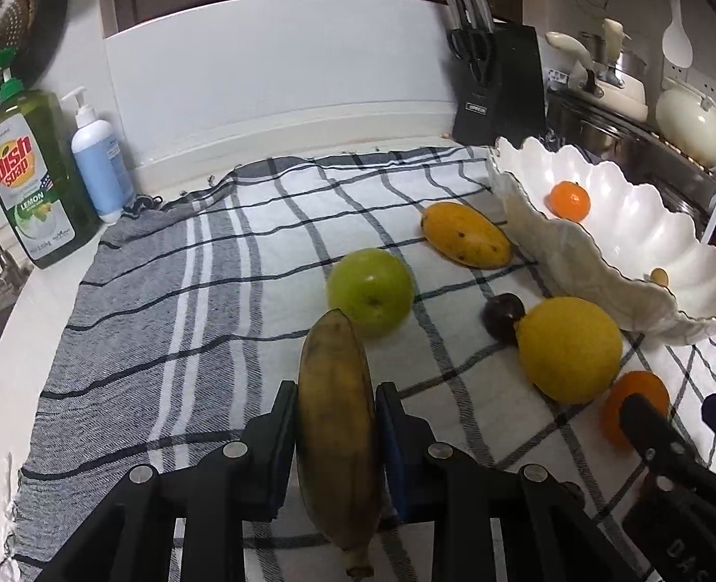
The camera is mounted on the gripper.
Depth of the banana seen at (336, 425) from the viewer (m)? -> 0.096 metres
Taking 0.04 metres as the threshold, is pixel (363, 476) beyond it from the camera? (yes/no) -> yes
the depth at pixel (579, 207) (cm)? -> 26.5 centimetres
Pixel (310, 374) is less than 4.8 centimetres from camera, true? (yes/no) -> no
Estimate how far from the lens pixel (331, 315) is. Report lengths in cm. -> 13.2 centimetres
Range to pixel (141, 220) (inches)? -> 11.0 inches
